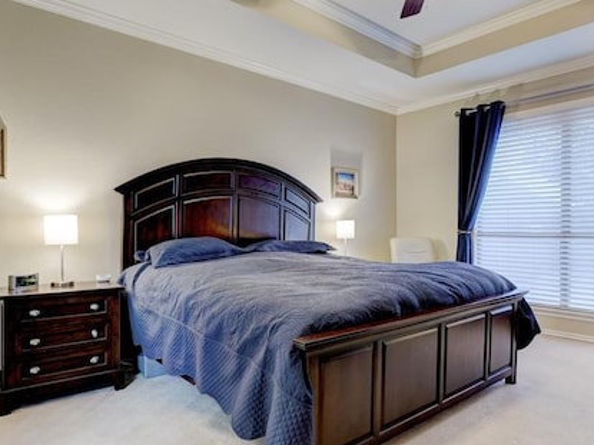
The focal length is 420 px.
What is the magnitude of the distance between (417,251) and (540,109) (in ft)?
6.71

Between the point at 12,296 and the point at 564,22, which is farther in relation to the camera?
the point at 564,22

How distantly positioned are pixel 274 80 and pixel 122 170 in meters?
1.98

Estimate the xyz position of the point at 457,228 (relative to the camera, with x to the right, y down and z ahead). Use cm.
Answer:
(198, 8, 522)

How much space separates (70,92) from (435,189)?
4255mm

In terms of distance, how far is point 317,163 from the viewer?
16.4 feet

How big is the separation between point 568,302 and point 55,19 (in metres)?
5.35

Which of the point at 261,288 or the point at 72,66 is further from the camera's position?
the point at 72,66

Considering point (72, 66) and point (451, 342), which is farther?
point (72, 66)

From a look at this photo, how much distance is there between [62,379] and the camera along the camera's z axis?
2637mm

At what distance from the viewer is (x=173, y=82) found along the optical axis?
149 inches

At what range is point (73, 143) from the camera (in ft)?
10.5

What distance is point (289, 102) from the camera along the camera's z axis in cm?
473

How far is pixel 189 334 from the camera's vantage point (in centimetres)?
236

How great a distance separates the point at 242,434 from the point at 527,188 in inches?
167

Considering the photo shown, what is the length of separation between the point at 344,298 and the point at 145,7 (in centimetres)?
272

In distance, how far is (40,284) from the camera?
3.01m

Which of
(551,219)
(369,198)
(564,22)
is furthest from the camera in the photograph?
(369,198)

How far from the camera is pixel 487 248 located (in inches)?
199

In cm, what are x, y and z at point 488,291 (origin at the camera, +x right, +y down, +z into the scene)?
(126, 46, 277)

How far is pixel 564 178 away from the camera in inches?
175

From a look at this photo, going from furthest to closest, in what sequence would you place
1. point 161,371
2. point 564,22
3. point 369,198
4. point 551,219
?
point 369,198 → point 551,219 → point 564,22 → point 161,371

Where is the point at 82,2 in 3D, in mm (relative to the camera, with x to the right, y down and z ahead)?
(-1602, -1636, 3130)
